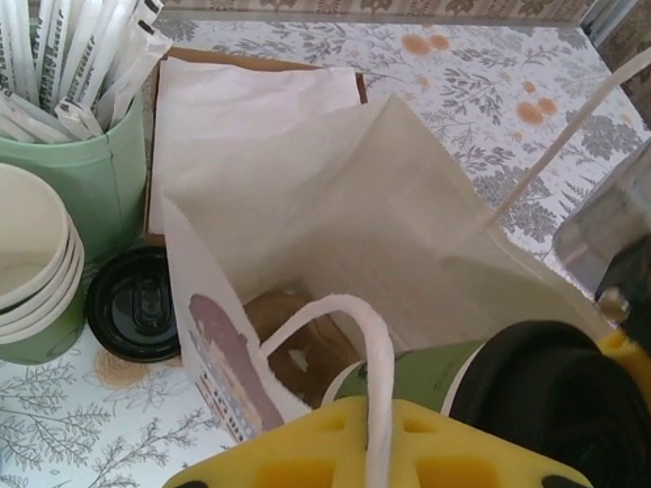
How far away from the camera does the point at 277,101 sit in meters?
0.516

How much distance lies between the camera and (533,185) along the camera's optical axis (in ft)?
2.010

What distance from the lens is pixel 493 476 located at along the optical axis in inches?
2.61

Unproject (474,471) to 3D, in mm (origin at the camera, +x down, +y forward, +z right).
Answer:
(32, 70, 21)

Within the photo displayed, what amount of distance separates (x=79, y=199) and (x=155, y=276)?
9.1 centimetres

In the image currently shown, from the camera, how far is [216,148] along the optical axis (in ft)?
1.559

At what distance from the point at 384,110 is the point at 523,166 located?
445 millimetres

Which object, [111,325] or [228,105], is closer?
[111,325]

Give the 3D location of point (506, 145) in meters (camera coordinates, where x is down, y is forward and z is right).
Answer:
(-0.126, 0.634, 0.231)

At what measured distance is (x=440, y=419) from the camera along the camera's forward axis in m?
0.080

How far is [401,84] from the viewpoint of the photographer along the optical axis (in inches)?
25.15

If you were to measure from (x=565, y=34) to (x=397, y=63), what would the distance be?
1.124 feet

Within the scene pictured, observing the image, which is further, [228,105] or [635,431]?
[228,105]

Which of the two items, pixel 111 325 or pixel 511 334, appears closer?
pixel 511 334

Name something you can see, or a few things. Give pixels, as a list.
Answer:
- bag handle [377,353]

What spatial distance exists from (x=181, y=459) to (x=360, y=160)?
0.273 m

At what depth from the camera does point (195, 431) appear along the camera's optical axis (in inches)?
15.76

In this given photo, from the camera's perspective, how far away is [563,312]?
0.211 metres
